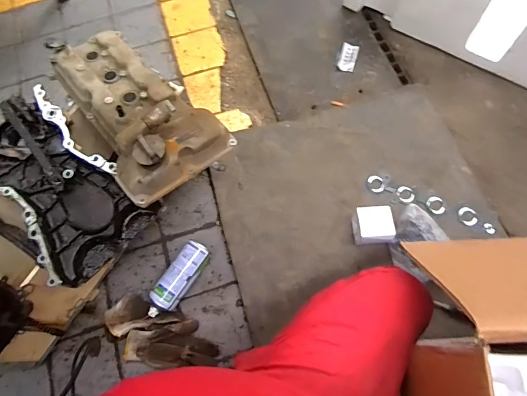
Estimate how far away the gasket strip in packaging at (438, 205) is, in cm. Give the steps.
Opposite edges: (365, 180), (497, 229)
True size ≈ 34.4 cm
Apparent size = sqrt((497 - 365)^2 + (229 - 180)^2) = 141 px
Focal length ≈ 390 px
Distance = focal length * true size / apparent size = 390 * 34.4 / 141 = 95.1 cm
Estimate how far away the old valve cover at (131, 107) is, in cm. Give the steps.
Opposite edges: (50, 43), (192, 178)
True size ≈ 37.2 cm
Apparent size = sqrt((192 - 50)^2 + (178 - 43)^2) = 196 px
Distance = focal length * true size / apparent size = 390 * 37.2 / 196 = 74.0 cm
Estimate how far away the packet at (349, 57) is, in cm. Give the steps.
Opposite edges: (351, 44), (343, 71)
True size ≈ 8.4 cm
Apparent size = sqrt((351 - 343)^2 + (71 - 44)^2) = 28 px
Distance = focal length * true size / apparent size = 390 * 8.4 / 28 = 117.0 cm
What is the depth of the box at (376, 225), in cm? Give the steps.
Opposite edges: (351, 226), (395, 226)
True size ≈ 10.2 cm
Apparent size = 395 - 351 = 44 px
Distance = focal length * true size / apparent size = 390 * 10.2 / 44 = 90.4 cm
